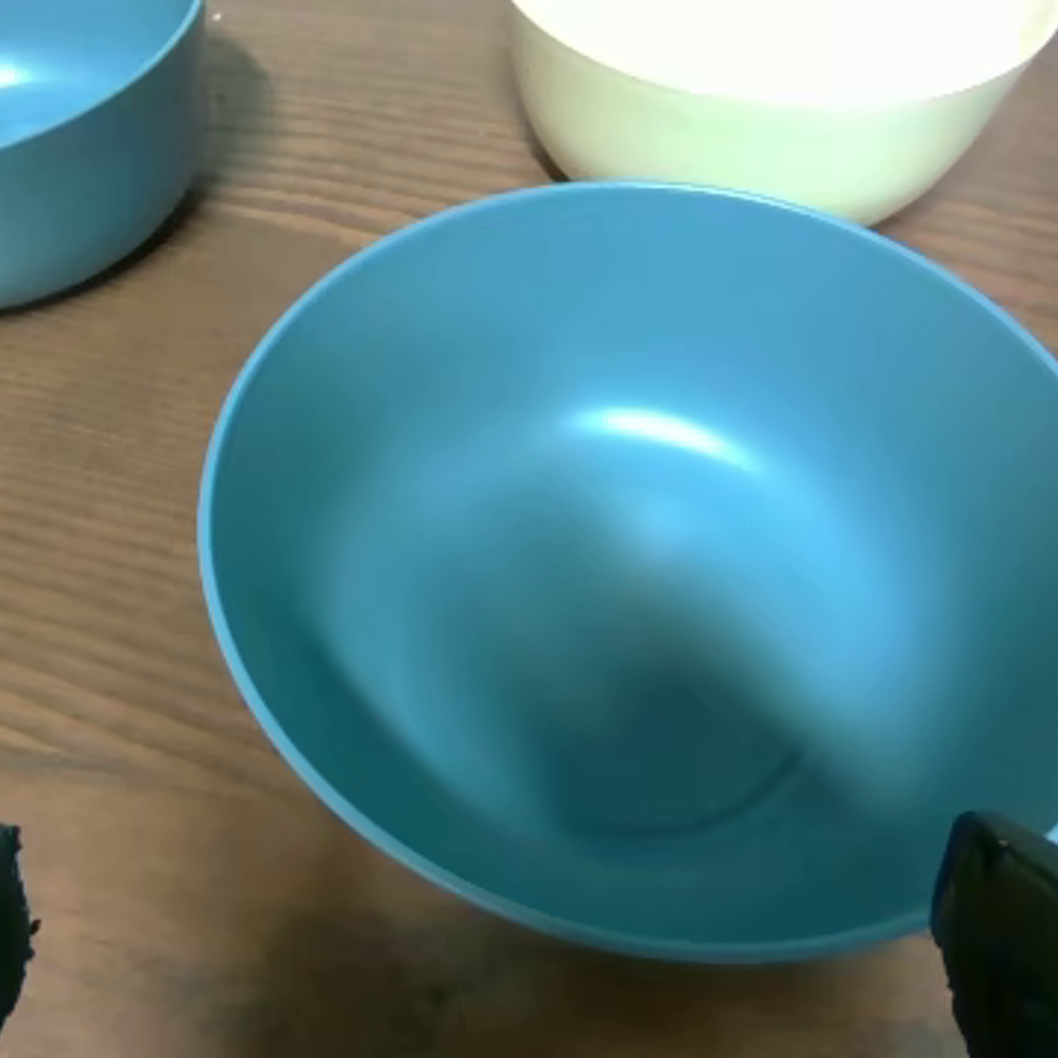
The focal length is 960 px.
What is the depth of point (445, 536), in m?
0.232
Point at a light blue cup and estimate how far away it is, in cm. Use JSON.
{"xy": [1, 104], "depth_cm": 34.7}
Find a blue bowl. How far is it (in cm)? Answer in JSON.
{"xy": [680, 562], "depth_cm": 23.1}
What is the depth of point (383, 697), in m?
0.207
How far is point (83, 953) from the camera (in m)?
0.186
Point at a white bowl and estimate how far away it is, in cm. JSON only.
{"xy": [818, 101], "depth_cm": 23.9}
